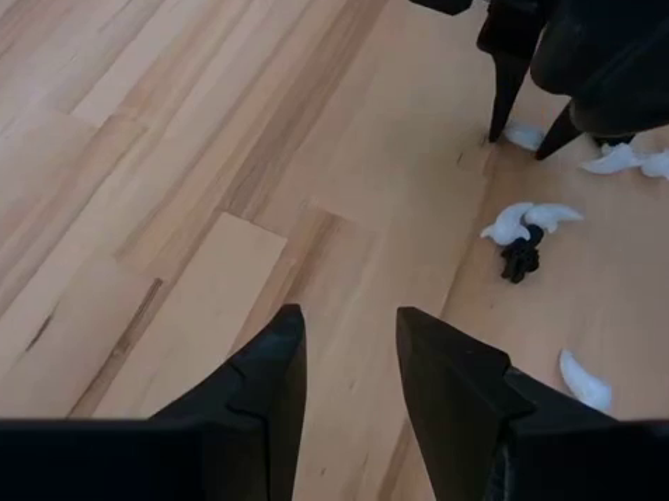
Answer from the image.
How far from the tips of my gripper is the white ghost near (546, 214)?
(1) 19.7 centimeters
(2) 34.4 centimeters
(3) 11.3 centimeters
1
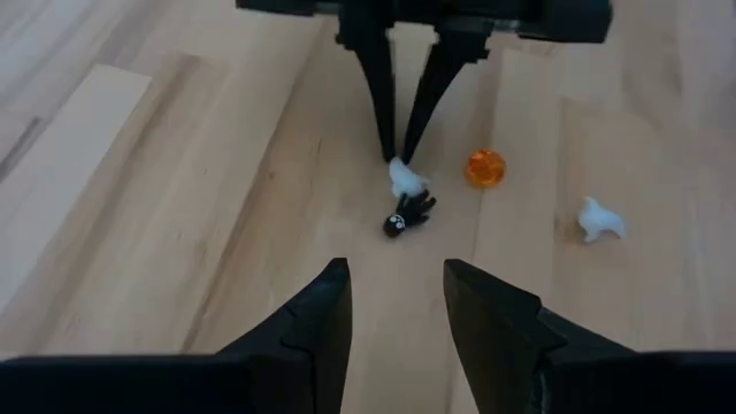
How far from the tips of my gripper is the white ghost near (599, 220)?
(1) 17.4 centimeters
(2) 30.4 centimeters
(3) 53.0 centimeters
1
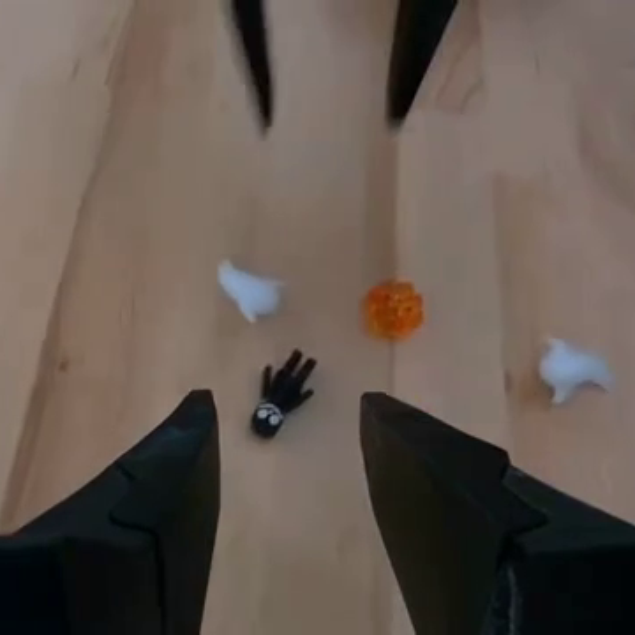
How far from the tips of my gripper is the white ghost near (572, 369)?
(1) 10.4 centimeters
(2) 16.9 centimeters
2
